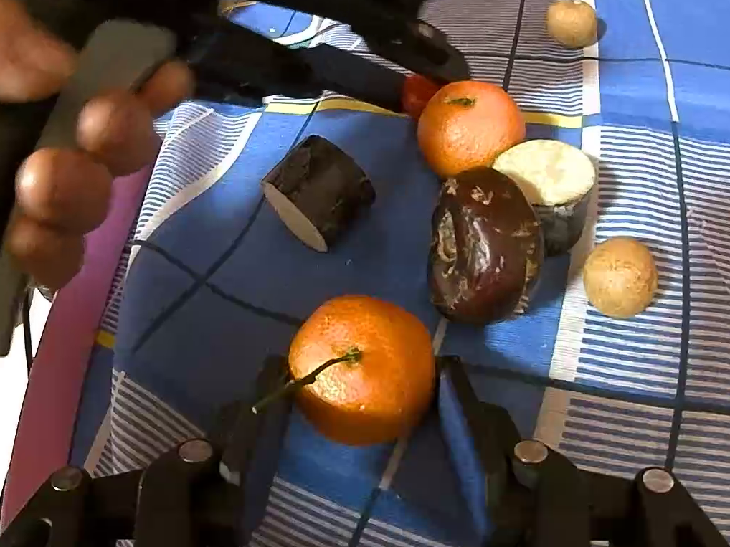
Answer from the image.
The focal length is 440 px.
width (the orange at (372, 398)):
30 millimetres
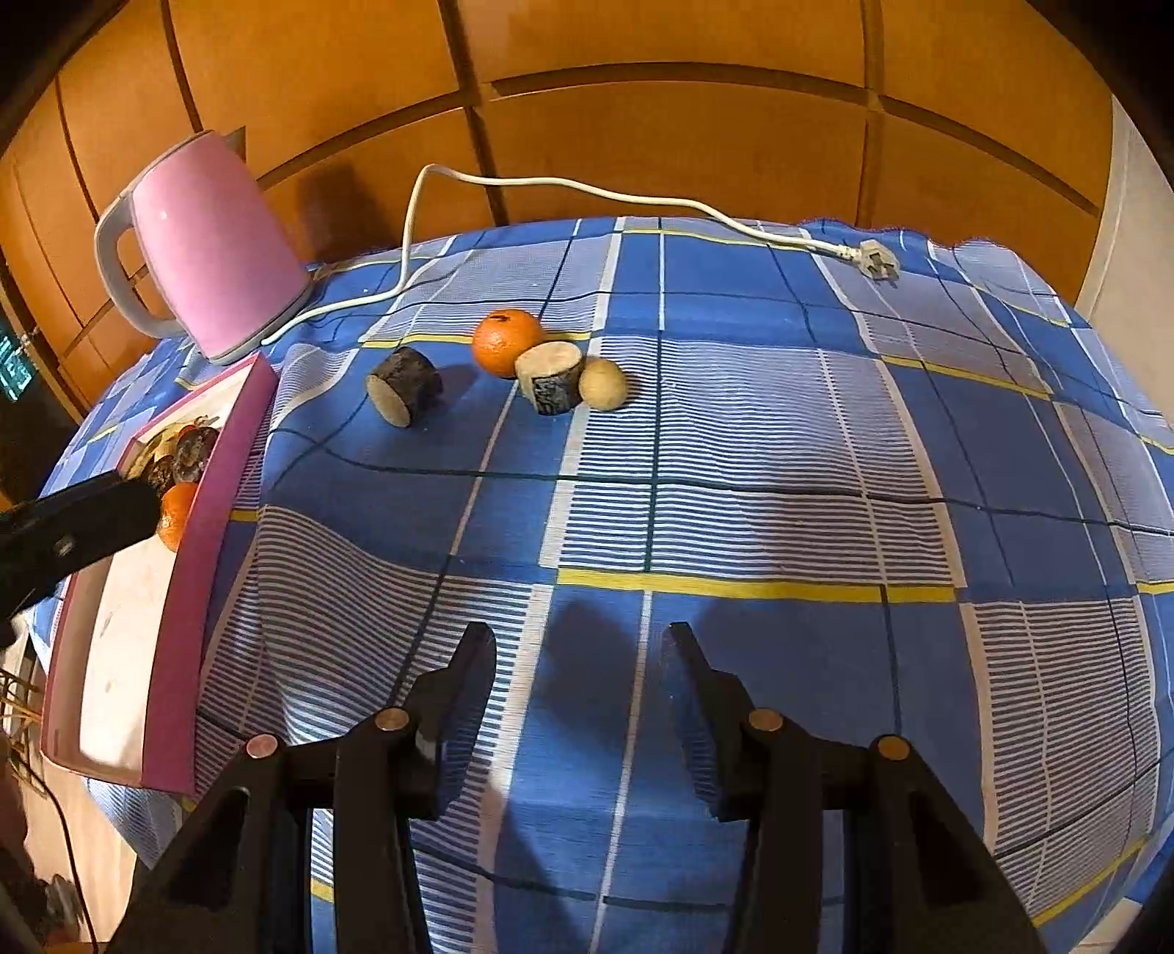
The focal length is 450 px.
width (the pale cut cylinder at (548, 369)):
28 millimetres
